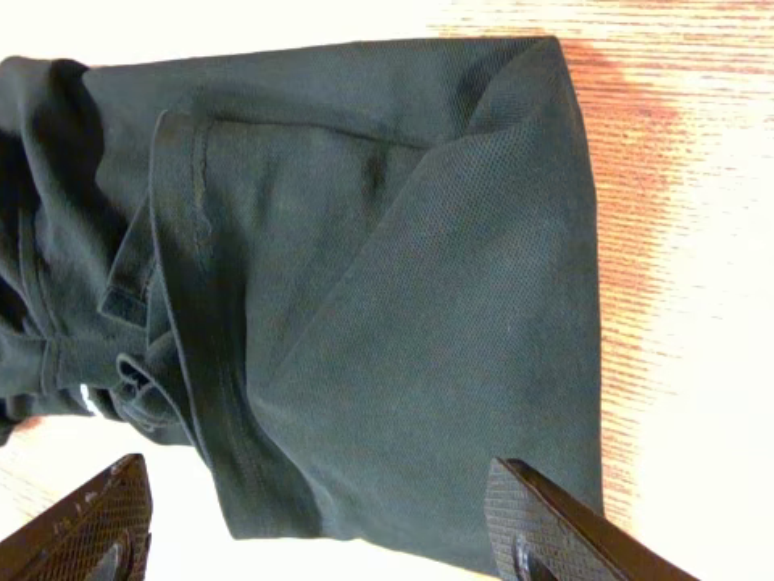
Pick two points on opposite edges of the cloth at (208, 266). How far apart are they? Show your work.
Actual size ≈ 16.1 cm
Edge pixels: (201, 58), (216, 487)
Apparent size = √((216 − 201)² + (487 − 58)²) = 429 px
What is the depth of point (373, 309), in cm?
16.2
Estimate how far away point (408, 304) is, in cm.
15.7
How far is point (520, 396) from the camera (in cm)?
15.1
